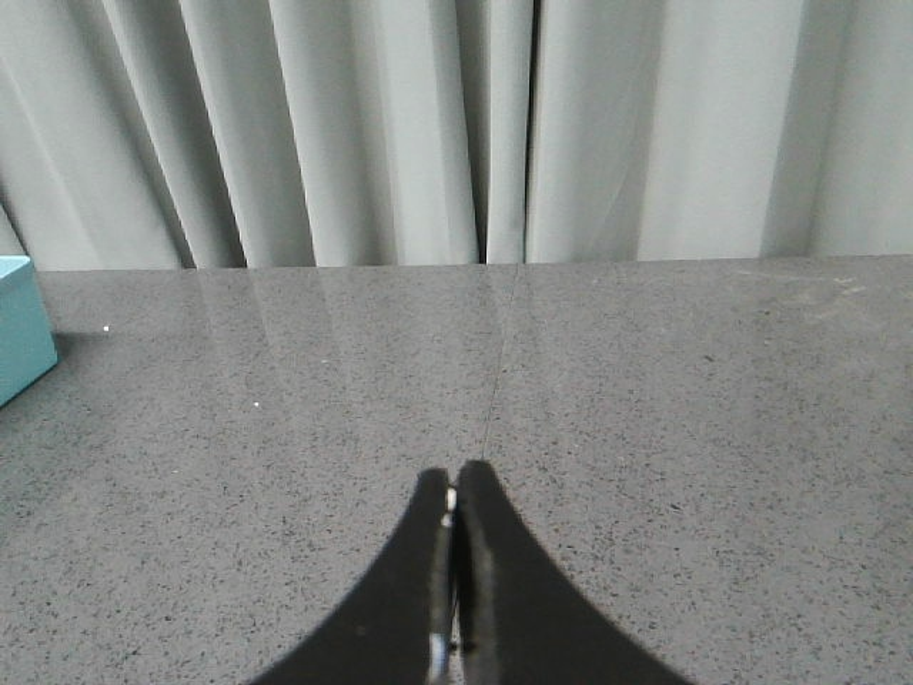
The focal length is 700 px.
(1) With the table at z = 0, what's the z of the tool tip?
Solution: About 0.230 m.
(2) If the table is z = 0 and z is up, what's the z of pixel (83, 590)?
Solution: About 0.000 m.
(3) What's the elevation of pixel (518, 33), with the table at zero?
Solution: About 0.228 m.
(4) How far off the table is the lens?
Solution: About 0.315 m.
